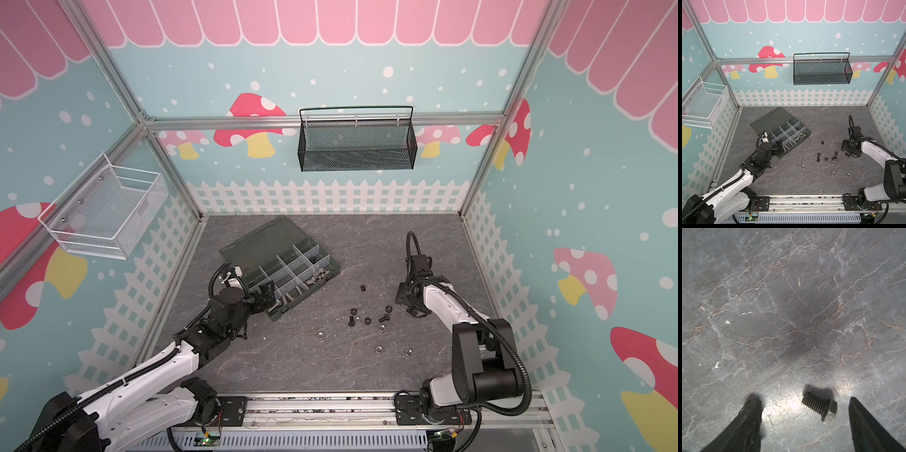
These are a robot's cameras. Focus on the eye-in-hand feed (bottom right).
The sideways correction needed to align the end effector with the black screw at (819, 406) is 1.6 centimetres right.
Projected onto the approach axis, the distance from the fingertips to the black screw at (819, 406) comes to 2.1 centimetres.
